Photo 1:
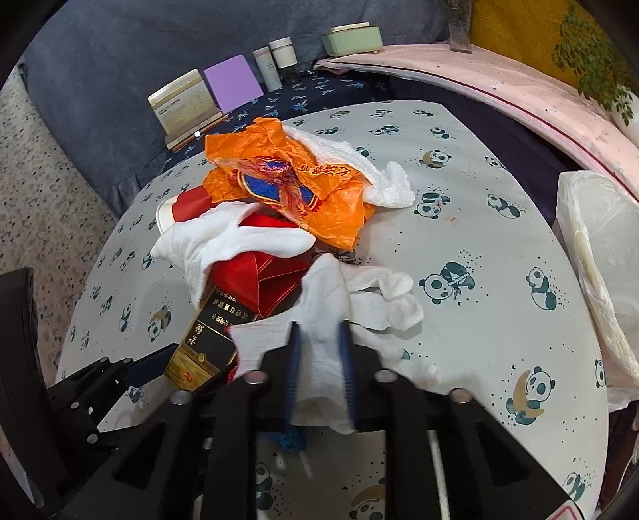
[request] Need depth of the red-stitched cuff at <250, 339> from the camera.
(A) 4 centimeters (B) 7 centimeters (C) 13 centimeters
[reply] (C) 13 centimeters
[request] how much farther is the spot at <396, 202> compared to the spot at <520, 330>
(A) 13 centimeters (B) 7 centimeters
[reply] (B) 7 centimeters
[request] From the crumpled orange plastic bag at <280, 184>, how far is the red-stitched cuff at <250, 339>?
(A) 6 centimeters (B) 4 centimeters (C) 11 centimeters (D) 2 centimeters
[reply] (C) 11 centimeters
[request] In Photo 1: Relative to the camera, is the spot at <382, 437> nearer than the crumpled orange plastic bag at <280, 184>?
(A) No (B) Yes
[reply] (B) Yes
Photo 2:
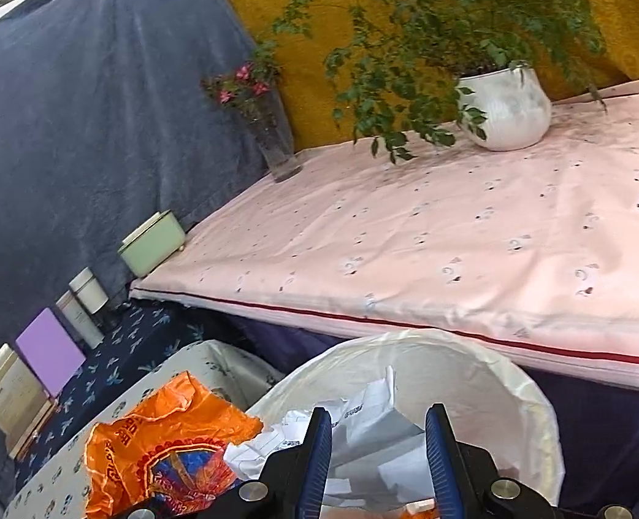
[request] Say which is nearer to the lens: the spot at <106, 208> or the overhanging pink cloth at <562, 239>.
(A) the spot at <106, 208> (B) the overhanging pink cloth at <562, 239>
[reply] (B) the overhanging pink cloth at <562, 239>
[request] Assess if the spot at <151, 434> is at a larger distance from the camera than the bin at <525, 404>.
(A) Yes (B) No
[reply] (B) No
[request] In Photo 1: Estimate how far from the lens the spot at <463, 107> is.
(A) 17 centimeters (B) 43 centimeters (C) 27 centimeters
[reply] (B) 43 centimeters
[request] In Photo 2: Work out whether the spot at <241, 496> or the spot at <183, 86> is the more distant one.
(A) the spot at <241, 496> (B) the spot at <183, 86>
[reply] (B) the spot at <183, 86>
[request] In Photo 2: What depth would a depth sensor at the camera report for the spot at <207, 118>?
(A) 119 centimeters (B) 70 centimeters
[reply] (A) 119 centimeters
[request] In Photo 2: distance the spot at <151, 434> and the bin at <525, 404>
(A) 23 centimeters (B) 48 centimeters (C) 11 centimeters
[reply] (A) 23 centimeters
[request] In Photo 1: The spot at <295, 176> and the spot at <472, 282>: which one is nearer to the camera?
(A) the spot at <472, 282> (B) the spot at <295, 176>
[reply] (A) the spot at <472, 282>
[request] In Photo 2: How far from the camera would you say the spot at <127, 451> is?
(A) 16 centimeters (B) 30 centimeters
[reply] (A) 16 centimeters
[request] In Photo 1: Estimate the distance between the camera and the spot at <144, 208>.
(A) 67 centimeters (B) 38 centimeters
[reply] (B) 38 centimeters
